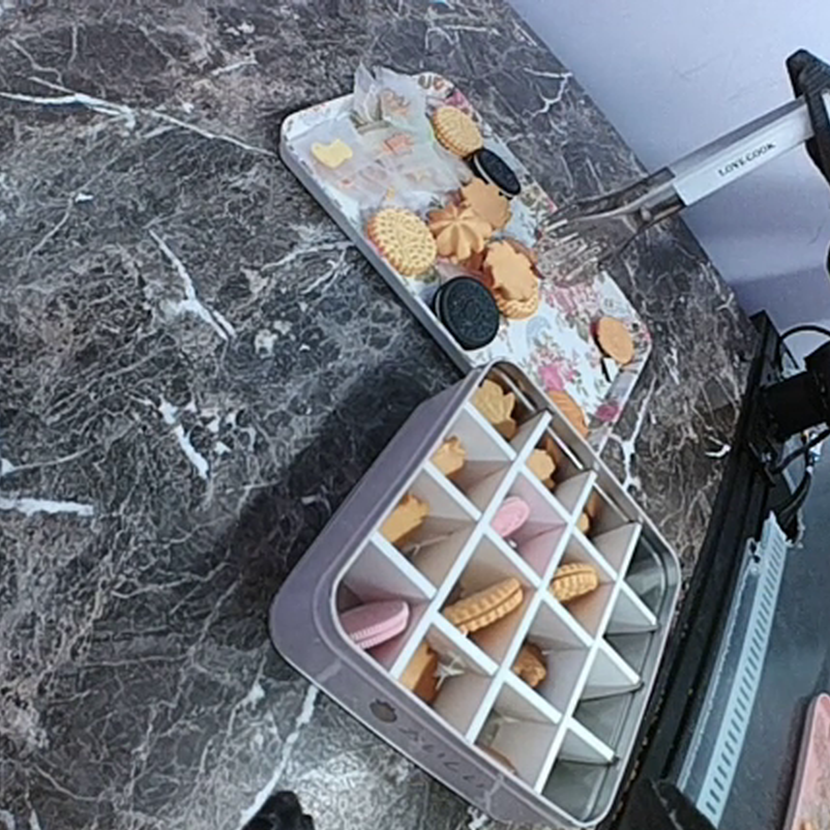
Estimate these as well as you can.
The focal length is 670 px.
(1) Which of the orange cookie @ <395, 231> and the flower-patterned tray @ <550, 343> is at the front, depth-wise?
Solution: The orange cookie sits closer.
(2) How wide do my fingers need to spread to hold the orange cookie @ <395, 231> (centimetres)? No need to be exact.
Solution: Probably around 5 centimetres.
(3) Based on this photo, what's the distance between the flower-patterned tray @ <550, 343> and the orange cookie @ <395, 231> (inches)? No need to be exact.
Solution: Best guess: 6 inches.
